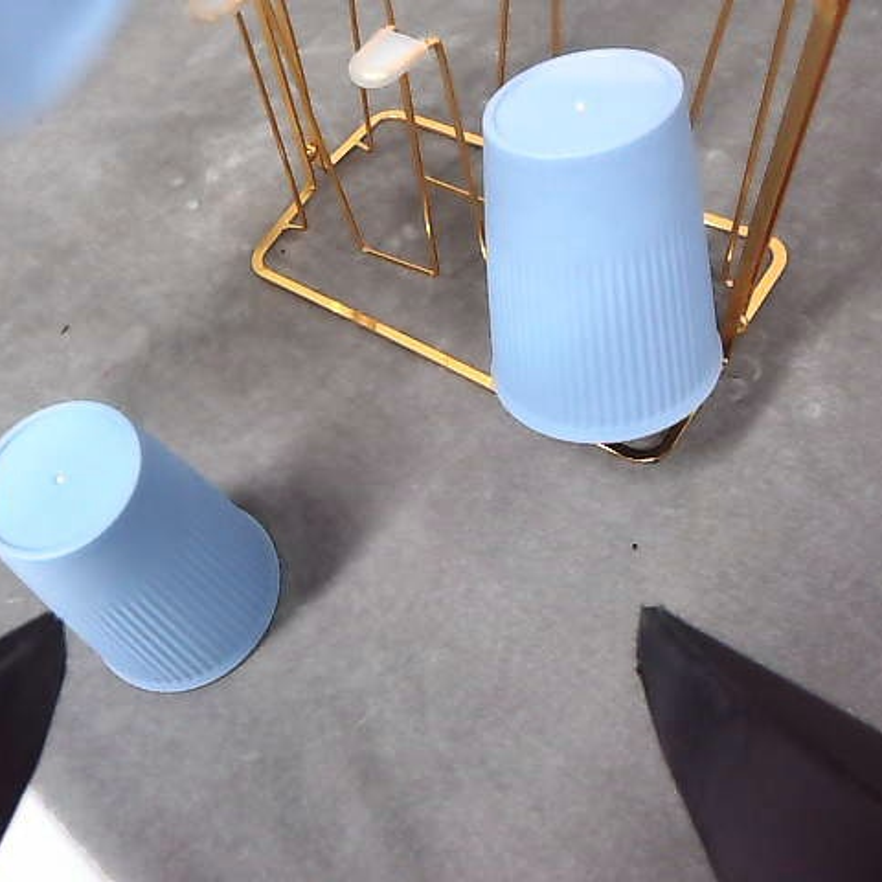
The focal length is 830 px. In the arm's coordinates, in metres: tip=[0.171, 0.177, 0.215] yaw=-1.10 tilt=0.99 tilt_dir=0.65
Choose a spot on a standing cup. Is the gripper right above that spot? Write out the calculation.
Standing cup: at (125, 546)
Spot straight below the gripper: (499, 842)
Gap right in the image ≈ -0.096 m
Gap up in the image ≈ 0.071 m
Image right, in the arm's axes = (cos(yaw), sin(yaw)) = (cos(-1.10), sin(-1.10)) = (0.454, -0.891)
Image up, in the arm's axes = (-sin(yaw), cos(yaw)) = (0.891, 0.454)
Move = gap right * image right + gap up * image up = -0.096 * (0.454, -0.891) + 0.071 * (0.891, 0.454) = (0.020, 0.118) m
Target = tip + move = (0.171, 0.177) + (0.020, 0.118) = (0.191, 0.295) m
Length of the move = sqrt(0.020^2 + 0.118^2) = 0.120 m
Lined up (within 0.02 m)? 0.120 >= 0.02, so no
